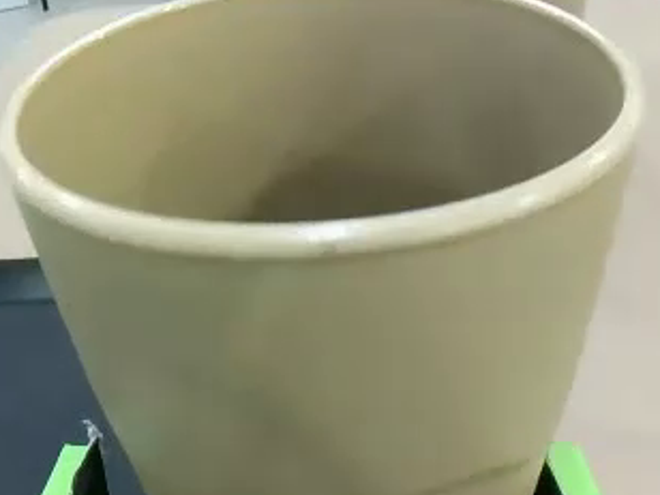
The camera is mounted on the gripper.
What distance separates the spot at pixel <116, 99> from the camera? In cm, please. 11.9
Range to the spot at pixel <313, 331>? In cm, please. 7.6
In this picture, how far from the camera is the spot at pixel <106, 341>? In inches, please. 3.4
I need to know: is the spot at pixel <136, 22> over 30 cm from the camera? no
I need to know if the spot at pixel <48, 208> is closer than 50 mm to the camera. no
